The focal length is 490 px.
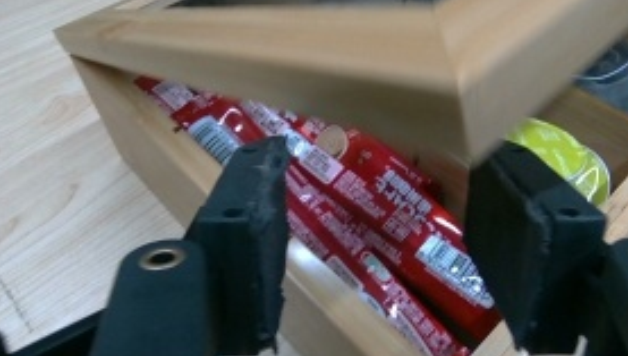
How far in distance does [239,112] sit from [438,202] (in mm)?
90

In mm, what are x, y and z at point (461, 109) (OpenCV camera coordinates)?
(22, -10, 71)

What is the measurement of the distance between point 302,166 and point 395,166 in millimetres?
38

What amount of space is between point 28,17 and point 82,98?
0.119m

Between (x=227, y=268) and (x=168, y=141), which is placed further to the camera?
(x=168, y=141)

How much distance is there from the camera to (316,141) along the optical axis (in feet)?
0.683

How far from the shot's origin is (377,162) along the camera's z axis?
20.2cm

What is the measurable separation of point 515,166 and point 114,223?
0.743 feet

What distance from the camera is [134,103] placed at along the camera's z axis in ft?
0.697

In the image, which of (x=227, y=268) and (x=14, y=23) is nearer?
(x=227, y=268)

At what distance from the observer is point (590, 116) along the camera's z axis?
8.24 inches

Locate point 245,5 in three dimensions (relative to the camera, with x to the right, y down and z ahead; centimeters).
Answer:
(-3.7, -9.4, 27.4)

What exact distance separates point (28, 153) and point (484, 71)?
29.7cm

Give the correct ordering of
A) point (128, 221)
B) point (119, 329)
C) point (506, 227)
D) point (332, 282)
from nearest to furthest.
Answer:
1. point (119, 329)
2. point (506, 227)
3. point (332, 282)
4. point (128, 221)

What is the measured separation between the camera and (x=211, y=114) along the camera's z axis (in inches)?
8.05

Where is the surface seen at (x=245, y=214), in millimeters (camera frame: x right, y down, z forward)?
(-11, 6, 79)

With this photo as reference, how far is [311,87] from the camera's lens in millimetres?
92

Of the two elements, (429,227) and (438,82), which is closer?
(438,82)

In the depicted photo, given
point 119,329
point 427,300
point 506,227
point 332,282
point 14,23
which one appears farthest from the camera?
point 14,23

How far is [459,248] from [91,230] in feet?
0.611

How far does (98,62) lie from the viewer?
8.95 inches

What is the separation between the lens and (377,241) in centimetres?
18.9

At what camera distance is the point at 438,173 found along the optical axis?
19.6 centimetres
